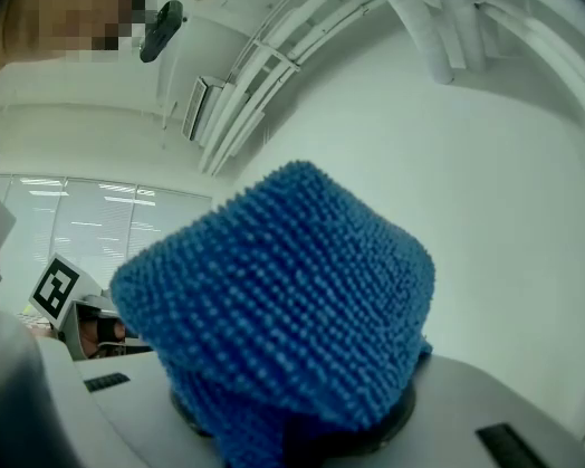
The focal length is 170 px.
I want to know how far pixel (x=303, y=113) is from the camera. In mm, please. Approximately 1332 mm.
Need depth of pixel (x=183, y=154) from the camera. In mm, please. Estimated at 2178 mm.
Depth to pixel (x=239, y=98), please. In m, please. Looks like 1.321 m.
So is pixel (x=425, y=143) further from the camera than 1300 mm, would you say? No
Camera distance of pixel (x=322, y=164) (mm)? Close to 1097 mm.
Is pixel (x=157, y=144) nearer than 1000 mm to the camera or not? No
